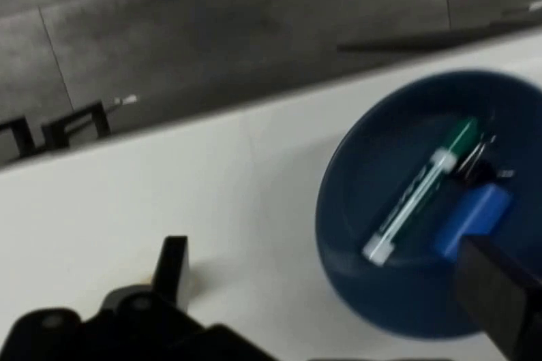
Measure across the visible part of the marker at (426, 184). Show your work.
Actual size ≈ 12.3 cm
Edge pixels: (368, 259), (476, 120)
Apparent size = √((476 - 368)² + (259 - 120)²) = 176 px
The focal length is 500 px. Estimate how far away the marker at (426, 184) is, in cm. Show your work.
Distance = focal length × actual size / apparent size = 500 × 12.3 / 176 = 34.9 cm
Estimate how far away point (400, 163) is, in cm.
36.7
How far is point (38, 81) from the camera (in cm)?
117.9
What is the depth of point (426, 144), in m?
0.364
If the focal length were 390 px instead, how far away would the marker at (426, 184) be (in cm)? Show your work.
Distance = focal length × actual size / apparent size = 390 × 12.3 / 176 = 27.3 cm
